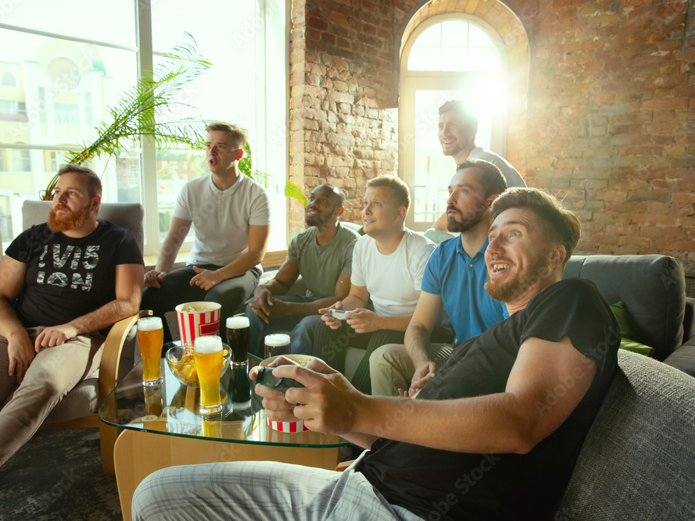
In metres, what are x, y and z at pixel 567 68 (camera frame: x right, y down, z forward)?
(1.76, -1.54, 4.01)

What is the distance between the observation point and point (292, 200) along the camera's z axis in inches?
160

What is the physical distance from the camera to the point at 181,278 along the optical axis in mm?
2831

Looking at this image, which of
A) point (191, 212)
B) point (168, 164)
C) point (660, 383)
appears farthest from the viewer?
point (168, 164)

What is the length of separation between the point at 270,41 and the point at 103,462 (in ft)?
10.7

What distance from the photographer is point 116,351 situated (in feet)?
6.42

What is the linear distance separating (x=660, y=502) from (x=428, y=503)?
1.24 feet

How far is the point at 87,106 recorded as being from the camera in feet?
10.4

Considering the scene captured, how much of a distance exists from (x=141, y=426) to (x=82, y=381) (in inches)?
27.8

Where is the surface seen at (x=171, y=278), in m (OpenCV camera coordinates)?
(-0.97, 0.10, 2.81)

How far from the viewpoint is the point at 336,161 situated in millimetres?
4007

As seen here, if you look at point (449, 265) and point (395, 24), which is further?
point (395, 24)

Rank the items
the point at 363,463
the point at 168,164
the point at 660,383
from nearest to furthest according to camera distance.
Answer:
1. the point at 660,383
2. the point at 363,463
3. the point at 168,164

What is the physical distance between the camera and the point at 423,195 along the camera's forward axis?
4.70 metres

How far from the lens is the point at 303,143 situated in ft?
12.7

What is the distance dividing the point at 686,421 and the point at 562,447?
0.69 ft

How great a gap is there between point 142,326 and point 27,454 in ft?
3.59

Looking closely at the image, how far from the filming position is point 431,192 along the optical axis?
4680 mm

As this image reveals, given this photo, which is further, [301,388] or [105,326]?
[105,326]

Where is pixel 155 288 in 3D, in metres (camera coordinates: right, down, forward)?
(-1.03, 0.15, 2.75)

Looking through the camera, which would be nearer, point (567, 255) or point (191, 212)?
point (567, 255)

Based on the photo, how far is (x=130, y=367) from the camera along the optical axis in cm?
222

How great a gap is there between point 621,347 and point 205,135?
2.66 meters
